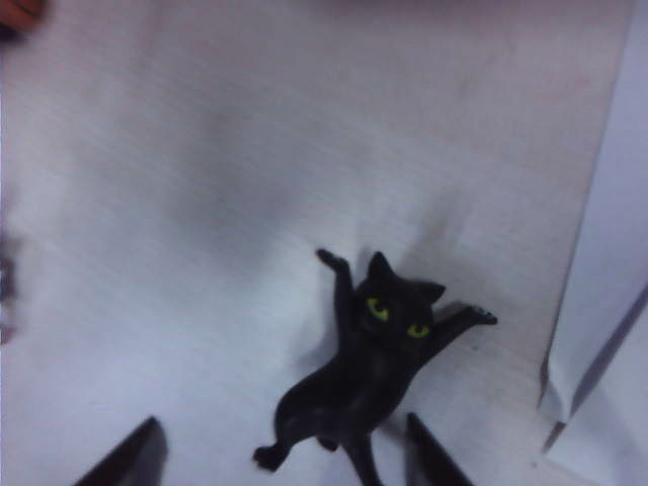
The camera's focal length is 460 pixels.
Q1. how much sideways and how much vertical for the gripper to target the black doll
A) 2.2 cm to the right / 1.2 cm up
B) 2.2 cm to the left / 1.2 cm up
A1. A

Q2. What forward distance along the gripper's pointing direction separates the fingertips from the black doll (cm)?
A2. 1.3 cm

